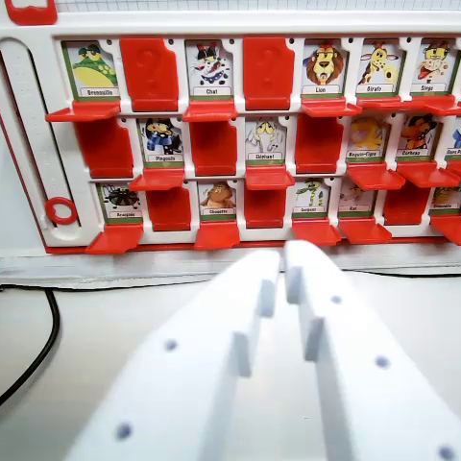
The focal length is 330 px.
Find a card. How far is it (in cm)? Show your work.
Location: (91, 71)
Endpoints: (68, 74), (113, 66)
Apparent size = √((113 − 68)² + (74 − 66)²) = 46 px
Actual size ≈ 2.5 cm
Distance from the camera = focal length × actual size ÷ apparent size = 330 × 2.5 ÷ 46 = 17.9 cm
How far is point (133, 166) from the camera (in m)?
0.205
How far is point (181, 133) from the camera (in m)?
0.201
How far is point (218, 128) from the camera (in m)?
0.198
